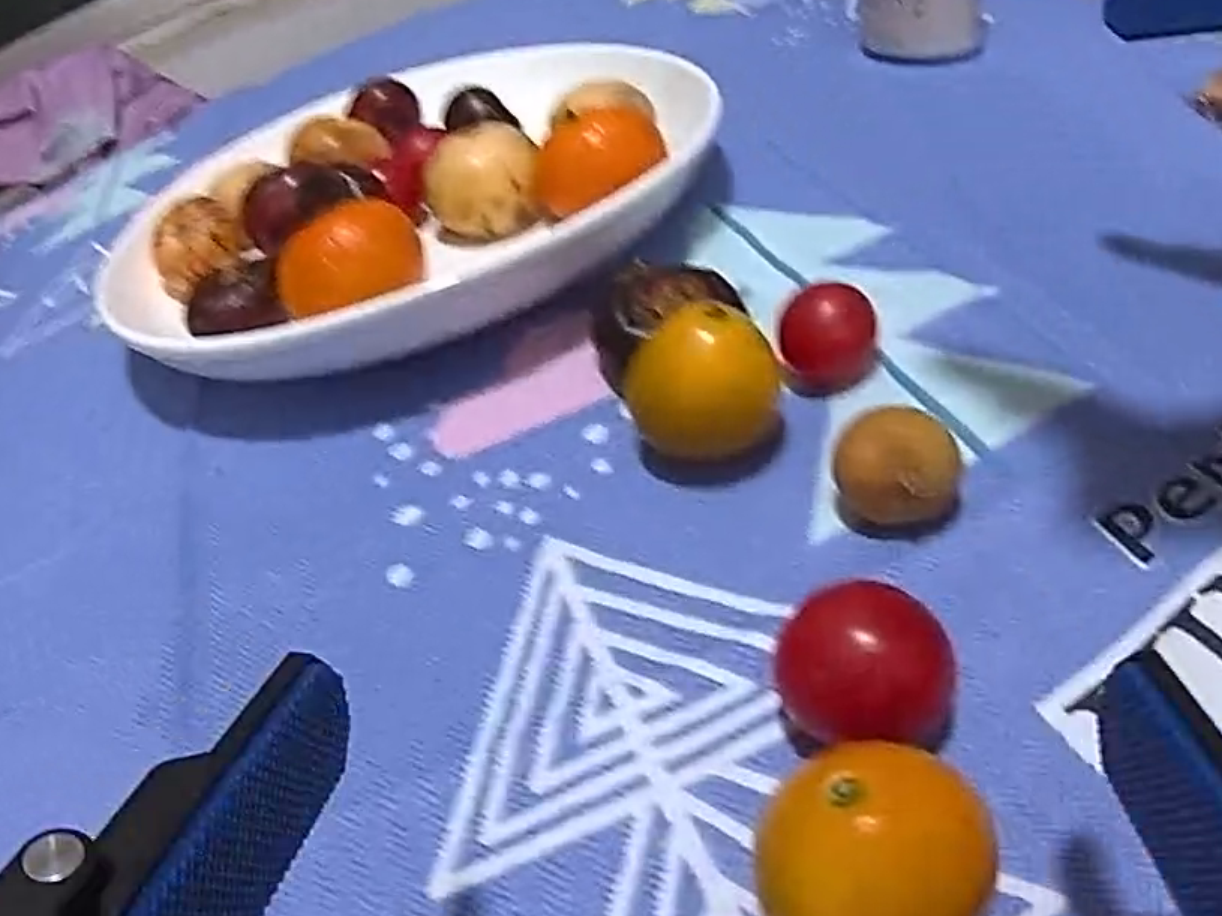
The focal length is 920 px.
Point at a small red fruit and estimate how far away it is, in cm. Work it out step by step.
Position in the image: (864, 654)
Edge pixels: (774, 660), (954, 663)
Apparent size = sqrt((954 - 774)**2 + (663 - 660)**2) = 180 px
Physical size ~ 3.2 cm
Distance from the camera = focal length * physical size / apparent size = 920 * 3.2 / 180 = 16.4 cm
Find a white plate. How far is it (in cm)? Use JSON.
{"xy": [473, 290], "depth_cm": 24.7}
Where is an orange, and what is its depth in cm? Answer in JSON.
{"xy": [871, 850], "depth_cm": 11.4}
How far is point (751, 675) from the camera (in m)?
0.181
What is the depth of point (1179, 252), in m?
0.276
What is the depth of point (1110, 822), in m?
0.141
